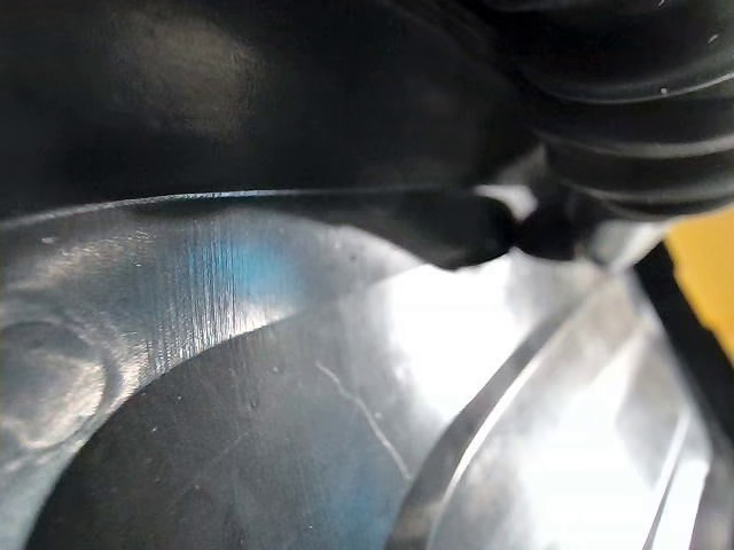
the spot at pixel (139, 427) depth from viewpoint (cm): 8.1
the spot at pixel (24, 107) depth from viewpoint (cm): 6.5
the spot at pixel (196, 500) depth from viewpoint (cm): 8.2
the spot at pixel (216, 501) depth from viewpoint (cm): 8.3
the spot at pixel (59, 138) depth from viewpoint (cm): 7.1
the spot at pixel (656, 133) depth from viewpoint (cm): 8.4
